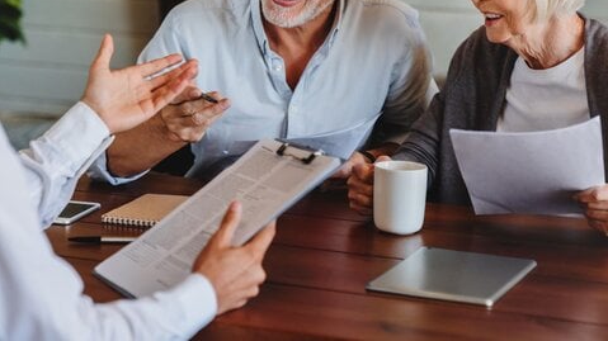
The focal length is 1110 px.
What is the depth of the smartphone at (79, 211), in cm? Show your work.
Edge pixels: (55, 225), (98, 202)
Physical span across the view ≈ 8.5 cm
Span in the image = √((98 - 55)² + (225 - 202)²) = 49 px
Depth = focal length × physical span / span in the image = 1110 × 8.5 / 49 = 192.6 cm
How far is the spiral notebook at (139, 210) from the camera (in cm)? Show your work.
Edge pixels: (101, 221), (188, 196)
Physical span across the view ≈ 15.9 cm
Span in the image = √((188 - 101)² + (221 - 196)²) = 91 px
Depth = focal length × physical span / span in the image = 1110 × 15.9 / 91 = 193.9 cm
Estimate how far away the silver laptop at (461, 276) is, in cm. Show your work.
Edge pixels: (366, 289), (536, 262)
Physical span across the view ≈ 25.6 cm
Span in the image = √((536 - 366)² + (289 - 262)²) = 172 px
Depth = focal length × physical span / span in the image = 1110 × 25.6 / 172 = 165.2 cm
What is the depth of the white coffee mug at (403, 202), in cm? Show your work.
Edge pixels: (401, 160), (401, 235)
Physical span across the view ≈ 12.5 cm
Span in the image = 235 - 160 = 75 px
Depth = focal length × physical span / span in the image = 1110 × 12.5 / 75 = 185.0 cm
